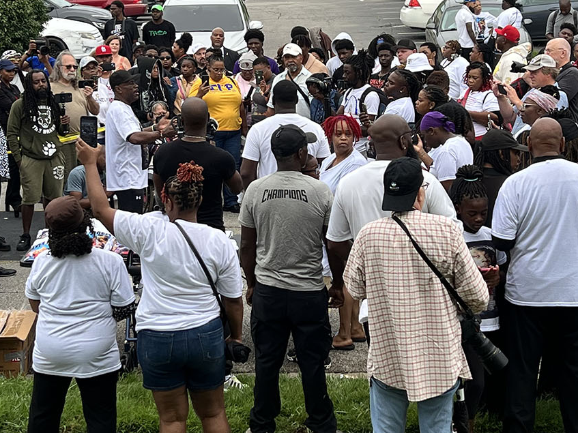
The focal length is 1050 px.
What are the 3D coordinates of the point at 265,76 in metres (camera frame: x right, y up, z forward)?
(-0.27, 1.66, 12.40)

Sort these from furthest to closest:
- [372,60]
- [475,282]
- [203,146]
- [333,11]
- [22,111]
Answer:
[333,11] → [372,60] → [22,111] → [203,146] → [475,282]

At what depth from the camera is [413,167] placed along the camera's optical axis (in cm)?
509

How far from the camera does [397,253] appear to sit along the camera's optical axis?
5.05 meters

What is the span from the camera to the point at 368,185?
6146 millimetres

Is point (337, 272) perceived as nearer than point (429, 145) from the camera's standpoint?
Yes

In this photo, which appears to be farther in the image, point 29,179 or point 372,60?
point 372,60

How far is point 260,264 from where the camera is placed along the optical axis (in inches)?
245

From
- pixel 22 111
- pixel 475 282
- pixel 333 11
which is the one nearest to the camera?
pixel 475 282

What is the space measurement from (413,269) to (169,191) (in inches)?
50.7

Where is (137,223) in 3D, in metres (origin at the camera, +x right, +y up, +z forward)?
(-0.76, -0.03, 5.28)

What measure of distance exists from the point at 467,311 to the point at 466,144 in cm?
288

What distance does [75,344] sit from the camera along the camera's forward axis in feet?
17.9

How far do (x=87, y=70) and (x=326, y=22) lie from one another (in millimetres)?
20758

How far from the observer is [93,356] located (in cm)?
548

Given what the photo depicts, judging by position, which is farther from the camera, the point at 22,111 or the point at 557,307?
the point at 22,111

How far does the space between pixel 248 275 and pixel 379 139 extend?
128cm

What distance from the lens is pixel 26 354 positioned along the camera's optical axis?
792 cm

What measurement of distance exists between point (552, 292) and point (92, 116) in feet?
21.9

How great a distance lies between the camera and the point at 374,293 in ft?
16.9

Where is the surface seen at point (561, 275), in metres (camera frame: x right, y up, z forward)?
(1.50, -0.32, 5.85)

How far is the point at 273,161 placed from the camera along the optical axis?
850 centimetres

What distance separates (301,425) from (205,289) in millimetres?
1756
